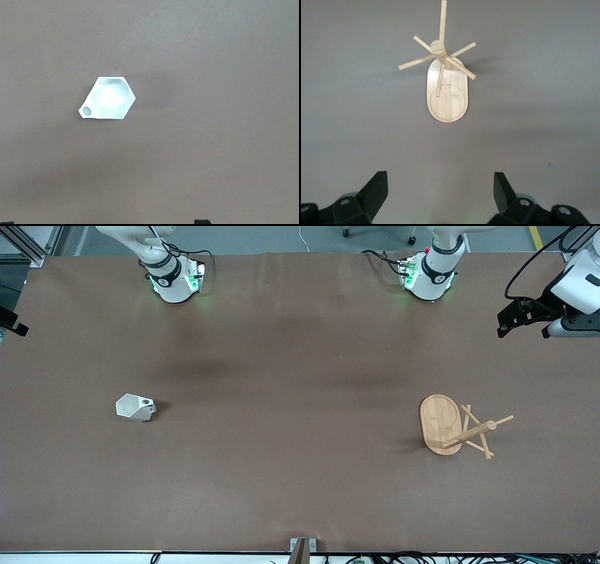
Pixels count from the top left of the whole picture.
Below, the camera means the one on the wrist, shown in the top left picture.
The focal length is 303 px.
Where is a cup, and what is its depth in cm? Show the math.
Location: (108, 99)
Opposite edges: (86, 97), (135, 97)
Size in pixels = 135 − 86 = 49 px
Physical size ≈ 10.6 cm
Depth = focal length × physical size / size in pixels = 303 × 10.6 / 49 = 65.5 cm
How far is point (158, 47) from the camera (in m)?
0.630
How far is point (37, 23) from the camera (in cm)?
63.3
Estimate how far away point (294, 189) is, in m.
0.661
